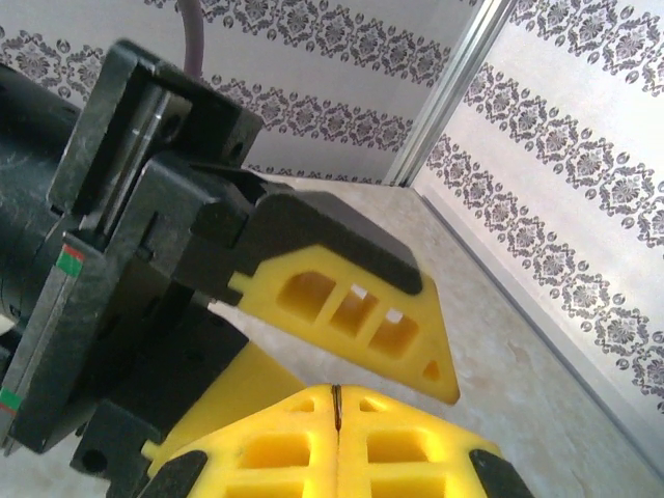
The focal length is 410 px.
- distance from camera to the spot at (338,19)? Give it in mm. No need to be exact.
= 576
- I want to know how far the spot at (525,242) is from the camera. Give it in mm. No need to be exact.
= 621
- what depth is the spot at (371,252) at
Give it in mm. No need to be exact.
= 82
